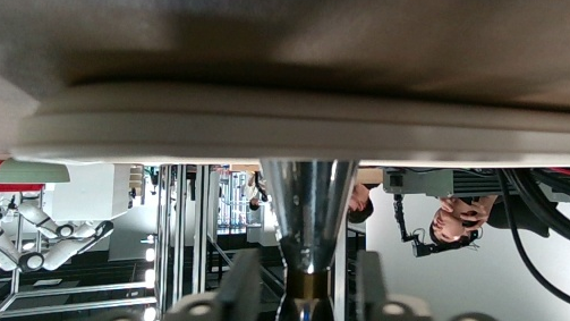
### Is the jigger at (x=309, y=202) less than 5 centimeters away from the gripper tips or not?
No

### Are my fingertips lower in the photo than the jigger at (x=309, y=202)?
Yes

